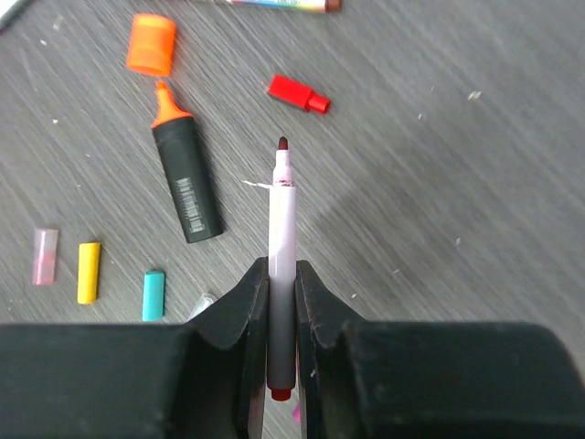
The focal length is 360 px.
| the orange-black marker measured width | 2.5 cm. |
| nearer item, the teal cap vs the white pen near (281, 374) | The white pen. |
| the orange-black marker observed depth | 20.9 cm. |
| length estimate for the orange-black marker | 9.9 cm. |
